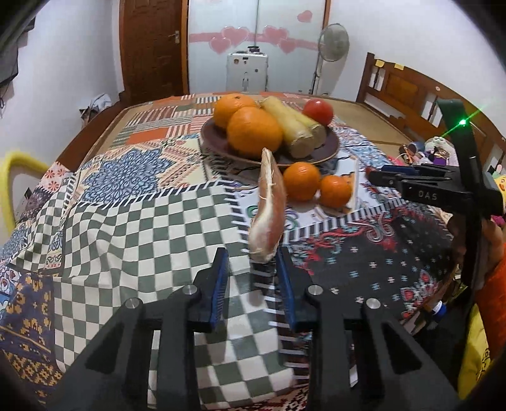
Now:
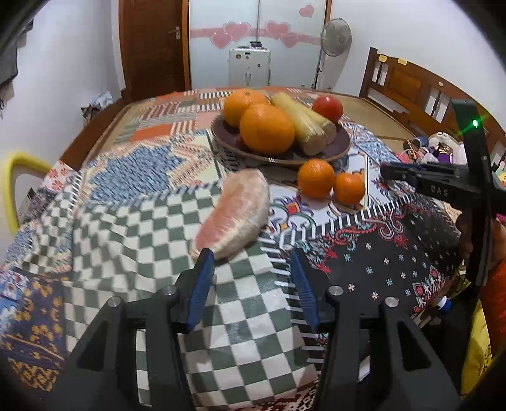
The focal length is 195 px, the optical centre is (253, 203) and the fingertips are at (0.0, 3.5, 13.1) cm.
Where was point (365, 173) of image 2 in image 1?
[355, 176]
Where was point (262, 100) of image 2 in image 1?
[251, 104]
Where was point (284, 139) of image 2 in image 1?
[271, 142]
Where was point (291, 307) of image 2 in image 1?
[270, 309]
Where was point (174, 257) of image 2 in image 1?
[158, 256]
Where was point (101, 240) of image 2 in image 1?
[90, 238]
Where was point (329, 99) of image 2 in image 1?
[319, 102]
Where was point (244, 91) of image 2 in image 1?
[235, 95]
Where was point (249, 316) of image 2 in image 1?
[227, 317]
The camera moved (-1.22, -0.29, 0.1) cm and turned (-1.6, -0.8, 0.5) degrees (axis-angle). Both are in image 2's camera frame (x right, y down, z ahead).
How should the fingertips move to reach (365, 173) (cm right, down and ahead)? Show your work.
In image 1: (355, 176)
Lens distortion: too large to triangulate
Estimated depth ≈ 22.8 cm
Right of the camera ≈ 15.0 cm
Down from the camera ≈ -4.0 cm
Offset = (right, down, depth) − fingertips = (15.0, -4.0, 22.8) − (0.0, 3.5, 13.1) = (15.0, -7.5, 9.7) cm
Between the fingers? no
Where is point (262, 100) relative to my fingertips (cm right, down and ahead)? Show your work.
In image 1: (251, 104)
Lens distortion: too large to triangulate
Estimated depth ≈ 23.9 cm
Right of the camera ≈ 1.2 cm
Down from the camera ≈ -14.1 cm
Offset = (right, down, depth) − fingertips = (1.2, -14.1, 23.9) − (0.0, 3.5, 13.1) = (1.2, -17.6, 10.8) cm
Between the fingers? no
